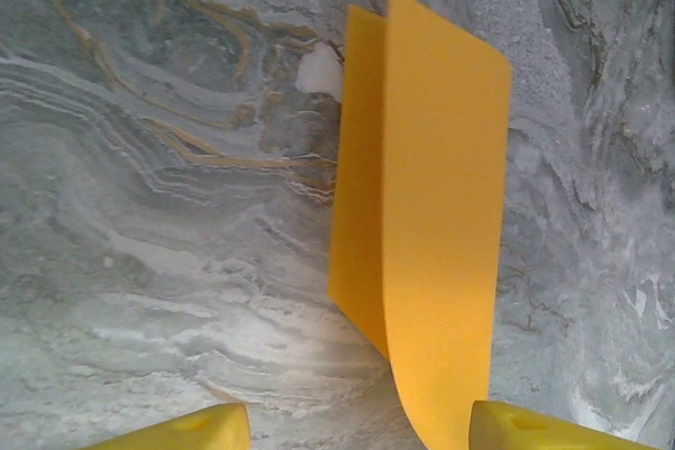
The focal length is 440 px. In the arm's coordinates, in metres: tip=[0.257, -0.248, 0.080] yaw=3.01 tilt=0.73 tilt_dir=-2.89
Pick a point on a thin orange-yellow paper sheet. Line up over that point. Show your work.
Thin orange-yellow paper sheet: pixel (419, 203)
Going straight down, the gripper lands at: (226, 338)
Gap right in the image ~ 0.067 m
Gap up in the image ~ 0.041 m
Image right, in the arm's axes = (cos(yaw), sin(yaw)) = (cos(3.01), sin(3.01)) = (-0.991, 0.131)
Image up, in the arm's axes = (-sin(yaw), cos(yaw)) = (-0.131, -0.991)
Move = gap right * image right + gap up * image up = 0.067 * (-0.991, 0.131) + 0.041 * (-0.131, -0.991) = (-0.072, -0.032) m
Goal = tip + move = (0.257, -0.248) + (-0.072, -0.032) = (0.185, -0.280) m
Length of the move = sqrt((-0.072)**2 + (-0.032)**2) = 0.079 m
Lined up already (within 0.02 m)? 0.079 >= 0.02, so no
